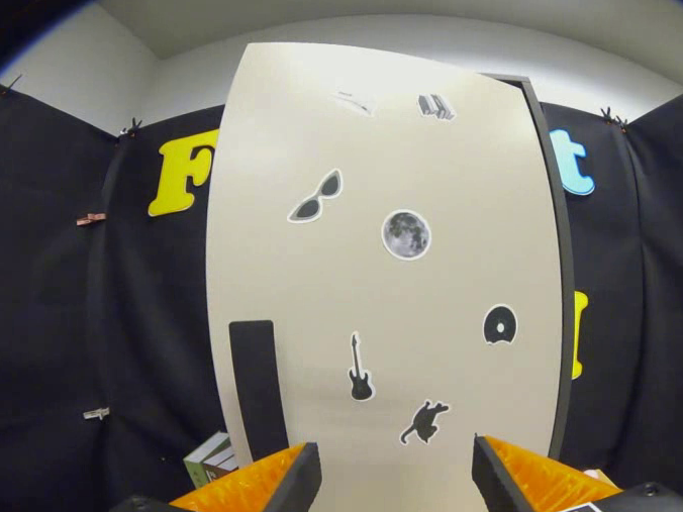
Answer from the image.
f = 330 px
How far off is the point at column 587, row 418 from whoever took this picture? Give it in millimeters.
694 millimeters.
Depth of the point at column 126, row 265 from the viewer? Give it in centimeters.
87.0 centimeters.
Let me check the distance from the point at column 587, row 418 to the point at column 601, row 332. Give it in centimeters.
32.5 centimeters.
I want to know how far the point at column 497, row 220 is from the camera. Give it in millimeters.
295 millimeters.
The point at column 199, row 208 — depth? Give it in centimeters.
91.6 centimeters.
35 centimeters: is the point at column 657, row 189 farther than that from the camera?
Yes.
